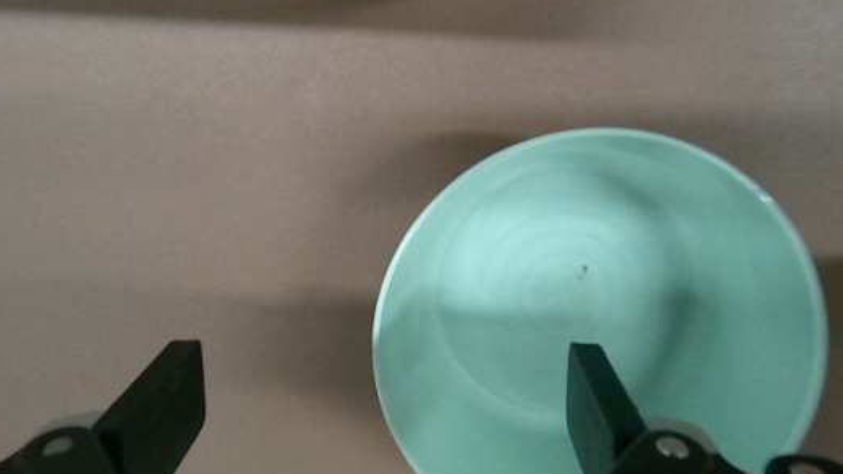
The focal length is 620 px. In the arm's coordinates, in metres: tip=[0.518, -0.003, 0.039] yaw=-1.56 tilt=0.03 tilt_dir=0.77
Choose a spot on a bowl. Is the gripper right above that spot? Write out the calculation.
Bowl: pixel (628, 241)
Where the gripper would land: (390, 354)
Offset right in the picture ≈ 0.077 m
Offset up in the picture ≈ 0.026 m
Picture right, in the arm's axes = (cos(yaw), sin(yaw)) = (cos(-1.56), sin(-1.56)) = (0.011, -1.000)
Picture up, in the arm's axes = (-sin(yaw), cos(yaw)) = (1.000, 0.011)
Move = offset right * picture right + offset up * picture up = 0.077 * (0.011, -1.000) + 0.026 * (1.000, 0.011) = (0.027, -0.077) m
Target = tip + move = (0.518, -0.003) + (0.027, -0.077) = (0.545, -0.080) m
Length of the move = sqrt(0.027^2 + (-0.077)^2) = 0.082 m
Lined up (within 0.02 m)? 0.082 >= 0.02, so no
